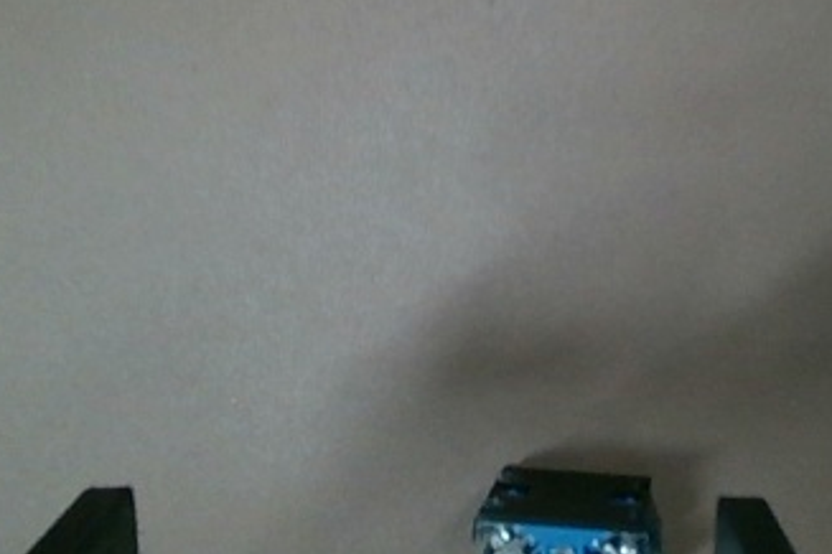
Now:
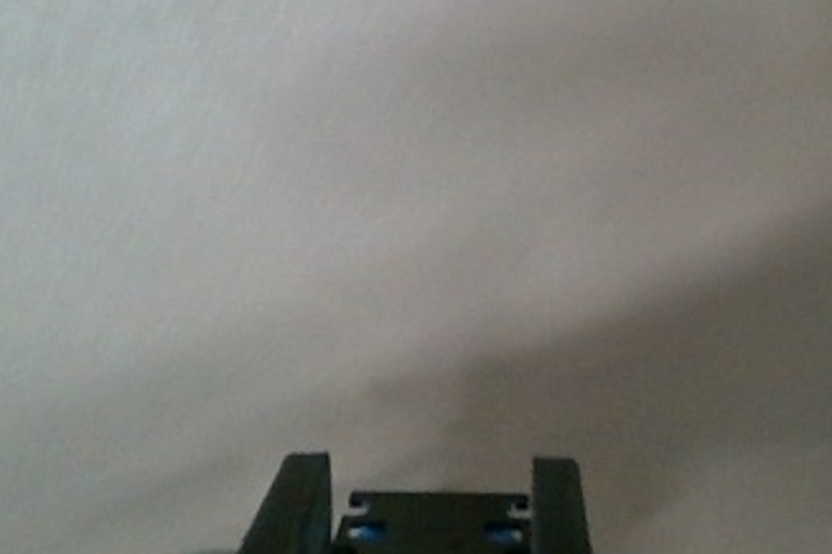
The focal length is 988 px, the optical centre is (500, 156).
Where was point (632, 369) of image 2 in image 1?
out of view
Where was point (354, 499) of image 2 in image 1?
on the gripper
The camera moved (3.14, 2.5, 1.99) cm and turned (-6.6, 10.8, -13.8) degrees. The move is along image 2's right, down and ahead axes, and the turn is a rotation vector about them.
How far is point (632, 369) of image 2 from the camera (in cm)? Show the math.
Match in image 1: out of view, so can't triangulate
Estimated depth ≈ 19.8 cm
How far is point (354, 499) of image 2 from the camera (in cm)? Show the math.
Match in image 1: it moves with the camera, so can't triangulate
Estimated depth ≈ 16.4 cm
